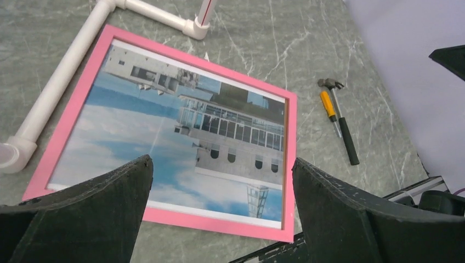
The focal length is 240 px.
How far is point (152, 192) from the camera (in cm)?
39.3
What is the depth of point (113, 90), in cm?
42.4
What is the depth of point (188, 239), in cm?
39.7
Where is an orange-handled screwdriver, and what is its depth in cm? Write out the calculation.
Position in the image: (323, 95)
Opposite edges: (322, 91), (340, 137)
Apparent size = sqrt((340 - 322)**2 + (137 - 91)**2) = 49 px
Physical size ~ 13.0 cm
Distance = focal length * physical size / apparent size = 240 * 13.0 / 49 = 63.7 cm
